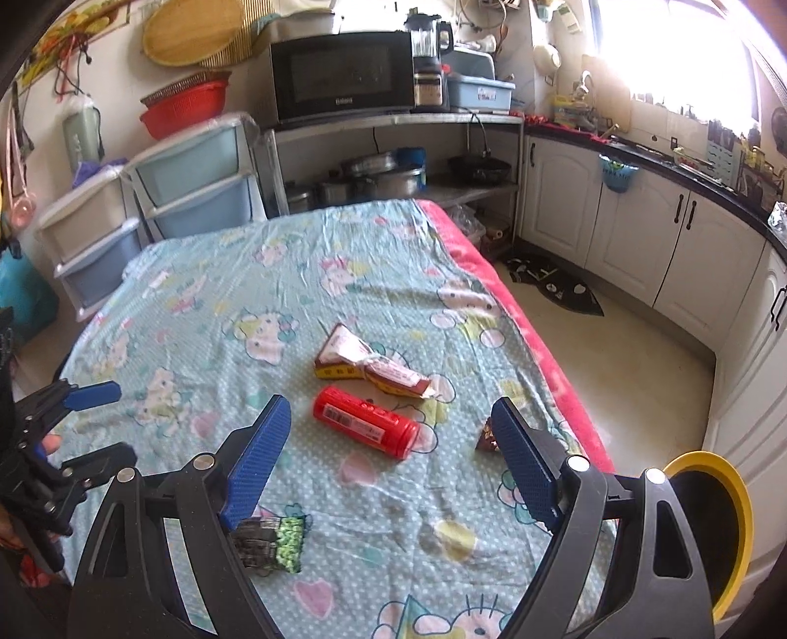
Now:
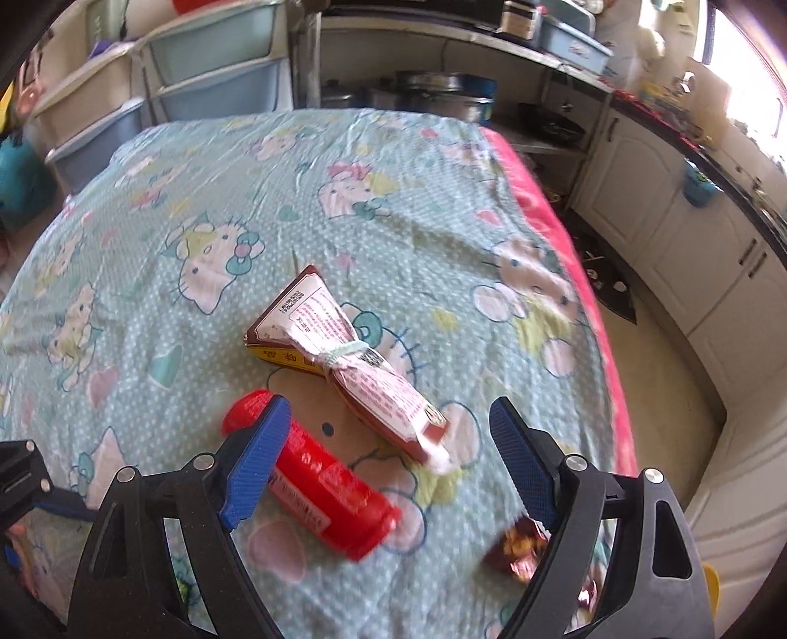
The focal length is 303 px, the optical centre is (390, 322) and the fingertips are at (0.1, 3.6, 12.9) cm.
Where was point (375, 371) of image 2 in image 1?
[387, 363]
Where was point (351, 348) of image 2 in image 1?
[372, 356]
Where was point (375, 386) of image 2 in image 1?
[389, 367]
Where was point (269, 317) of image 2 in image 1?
[325, 350]
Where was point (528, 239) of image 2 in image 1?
[459, 278]
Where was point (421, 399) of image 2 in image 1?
[414, 371]
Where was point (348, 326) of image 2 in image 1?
[368, 348]
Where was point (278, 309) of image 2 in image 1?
[329, 345]
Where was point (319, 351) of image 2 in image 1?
[357, 359]
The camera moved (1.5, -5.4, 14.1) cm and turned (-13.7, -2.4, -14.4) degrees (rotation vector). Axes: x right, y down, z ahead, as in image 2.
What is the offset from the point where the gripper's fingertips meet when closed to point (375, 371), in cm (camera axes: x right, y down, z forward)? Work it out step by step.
Match in image 1: (387, 363)
Lens distortion: small
With the camera's turn undone = (387, 363) rotated by (13.7, 2.4, 14.4) degrees = (399, 291)
Disparity in y = 291 - 371 = -80 px
Pixels from centre = 291 - 322 = -31 px
Depth = (focal length * move down - pixels from centre * move ahead) / disparity = (303 * (-5.4) - (-31) * 14.1) / (-80) = (-1636.2 - (-437.1)) / (-80) = -1199.1 / (-80) = 15.0 cm
Right of the camera = (x - centre x) * depth / focal length = (375 - 390) * 15.0 / 303 = -0.7 cm
Down from the camera = (y - centre y) * depth / focal length = (371 - 322) * 15.0 / 303 = 2.4 cm
Offset = (right, down, depth) - fingertips = (-0.7, 2.4, 15.0) - (0.1, 3.6, 12.9) = (-0.8, -1.2, 2.1) cm
Would the fingertips close on that exact spot? no
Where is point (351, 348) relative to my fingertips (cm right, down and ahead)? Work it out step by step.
Match in image 1: (372, 356)
Lens distortion: small
With the camera's turn undone = (372, 356) rotated by (13.7, 2.4, 14.4) degrees = (386, 280)
Disparity in y = 280 - 348 = -68 px
Pixels from centre = 280 - 322 = -42 px
Depth = (focal length * move down - pixels from centre * move ahead) / disparity = (303 * (-5.4) - (-42) * 14.1) / (-68) = (-1636.2 - (-592.2)) / (-68) = -1044 / (-68) = 15.4 cm
Right of the camera = (x - centre x) * depth / focal length = (351 - 390) * 15.4 / 303 = -2.0 cm
Down from the camera = (y - centre y) * depth / focal length = (348 - 322) * 15.4 / 303 = 1.3 cm
Offset = (right, down, depth) - fingertips = (-2.0, 1.3, 15.4) - (0.1, 3.6, 12.9) = (-2.1, -2.3, 2.5) cm
Would the fingertips close on that exact spot? no
